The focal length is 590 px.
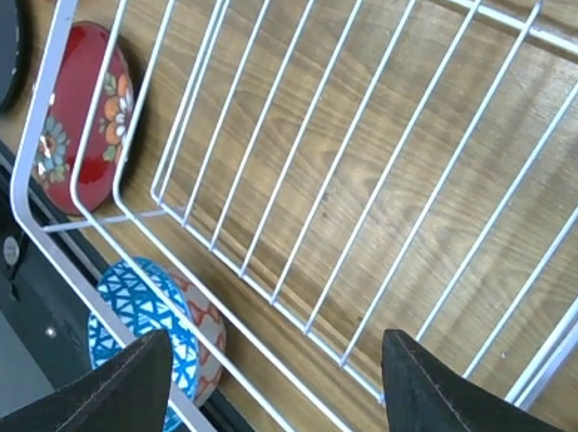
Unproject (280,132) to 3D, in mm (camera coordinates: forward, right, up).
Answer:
(377, -5, 52)

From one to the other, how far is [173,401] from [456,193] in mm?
174

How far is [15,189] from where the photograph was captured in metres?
0.353

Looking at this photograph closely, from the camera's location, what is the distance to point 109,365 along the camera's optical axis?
0.117 m

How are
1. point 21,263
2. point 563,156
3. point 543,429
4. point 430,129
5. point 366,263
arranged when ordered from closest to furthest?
point 543,429 < point 563,156 < point 430,129 < point 366,263 < point 21,263

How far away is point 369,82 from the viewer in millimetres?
335

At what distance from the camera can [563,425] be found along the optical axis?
0.263m

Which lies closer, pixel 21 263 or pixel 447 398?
pixel 447 398

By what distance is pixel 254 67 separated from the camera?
15.42 inches

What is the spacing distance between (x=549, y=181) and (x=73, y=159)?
0.402m

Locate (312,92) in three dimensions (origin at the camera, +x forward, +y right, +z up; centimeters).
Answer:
(36.1, 1.5, 7.4)

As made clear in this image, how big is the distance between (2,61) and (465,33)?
1.585 ft

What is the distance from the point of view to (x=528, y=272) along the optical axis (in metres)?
0.277

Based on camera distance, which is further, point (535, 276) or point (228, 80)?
point (228, 80)

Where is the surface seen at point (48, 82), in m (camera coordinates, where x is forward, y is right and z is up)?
(0.341, -0.137, 0.076)

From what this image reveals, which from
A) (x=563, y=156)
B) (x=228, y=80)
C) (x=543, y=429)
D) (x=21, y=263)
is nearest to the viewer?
(x=543, y=429)

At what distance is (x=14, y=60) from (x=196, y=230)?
288 millimetres

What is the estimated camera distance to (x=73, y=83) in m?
0.516

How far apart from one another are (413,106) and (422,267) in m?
0.087

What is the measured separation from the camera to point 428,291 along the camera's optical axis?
30.9 centimetres

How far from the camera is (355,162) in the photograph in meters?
0.340

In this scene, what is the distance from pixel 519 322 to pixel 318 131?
160 mm
